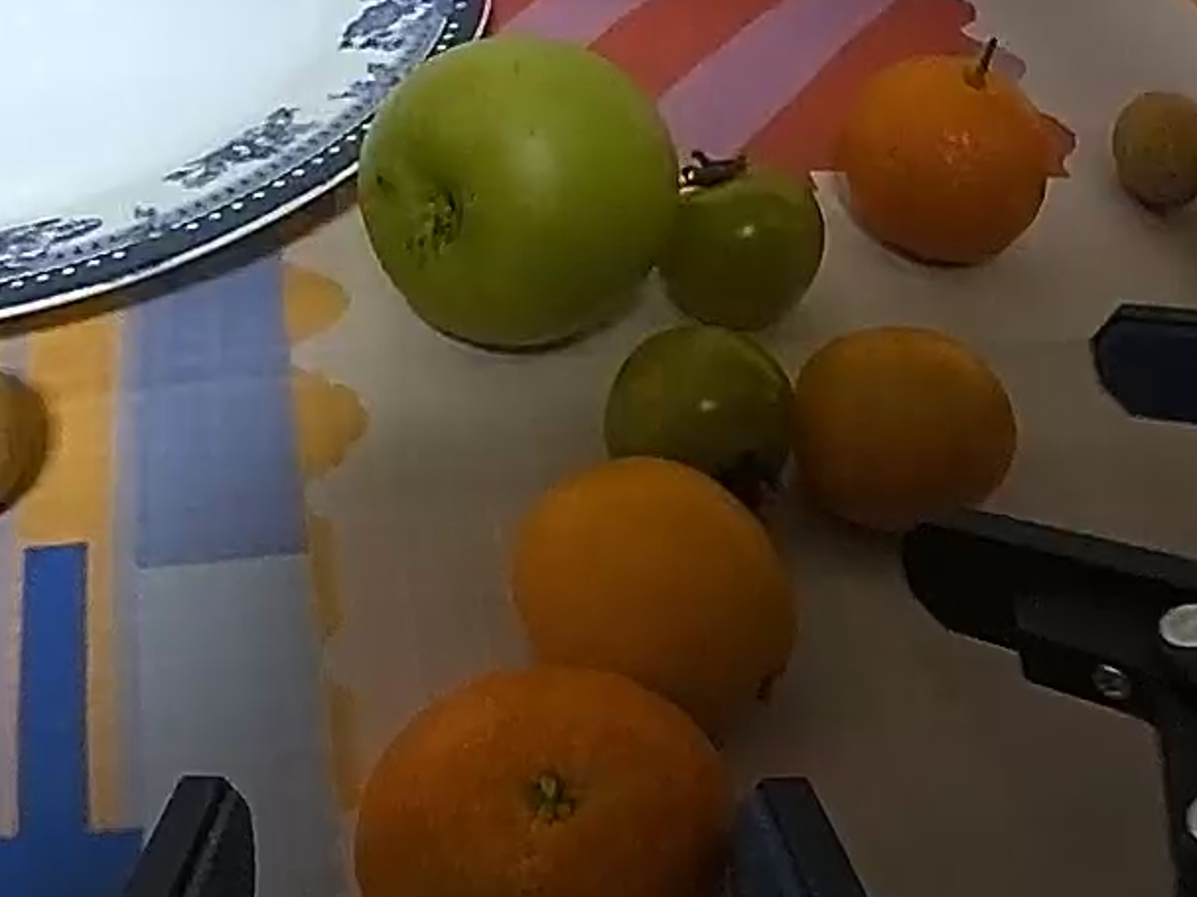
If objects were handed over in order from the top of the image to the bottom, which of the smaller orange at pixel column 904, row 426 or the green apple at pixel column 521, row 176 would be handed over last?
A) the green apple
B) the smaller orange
B
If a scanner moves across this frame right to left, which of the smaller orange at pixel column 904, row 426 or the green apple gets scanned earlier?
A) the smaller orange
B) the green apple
A
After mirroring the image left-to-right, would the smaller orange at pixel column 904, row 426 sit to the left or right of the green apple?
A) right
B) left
B
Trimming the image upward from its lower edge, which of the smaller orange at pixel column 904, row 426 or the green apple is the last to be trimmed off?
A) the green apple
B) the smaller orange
A
